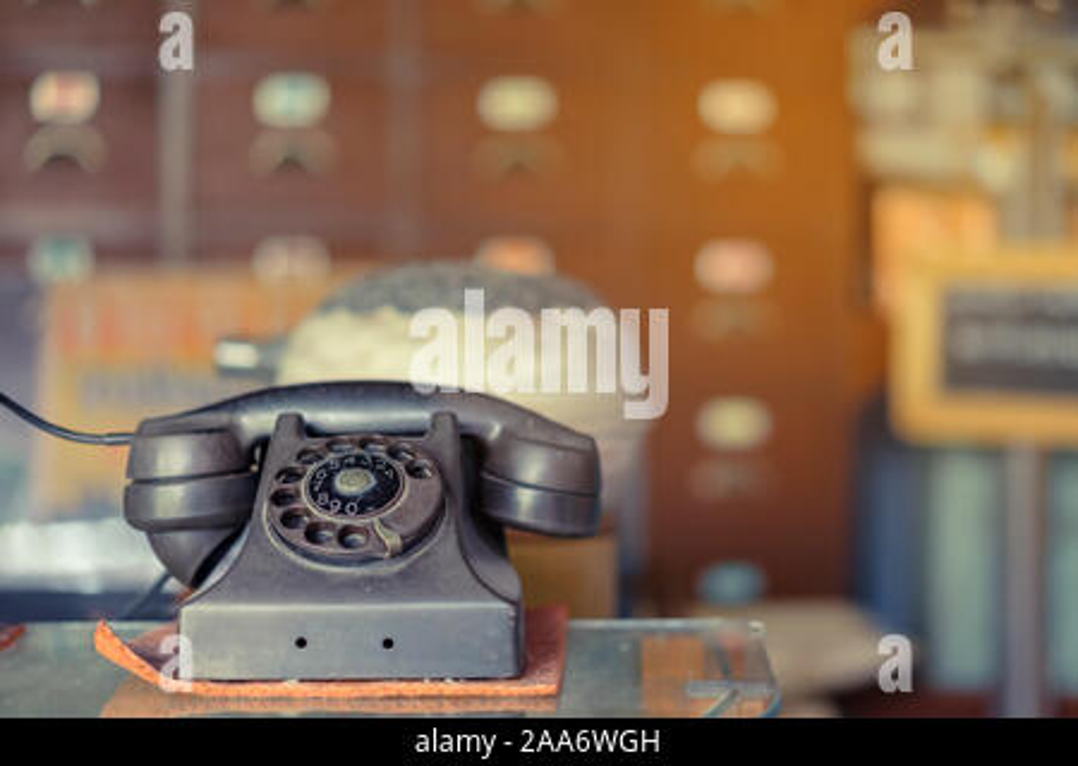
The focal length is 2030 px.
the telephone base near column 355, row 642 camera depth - 933 millimetres
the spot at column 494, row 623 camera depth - 940 millimetres
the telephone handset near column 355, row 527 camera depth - 994 millimetres
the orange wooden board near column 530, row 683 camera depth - 937 millimetres
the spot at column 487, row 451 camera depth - 1038 millimetres
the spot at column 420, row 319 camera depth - 1098 millimetres
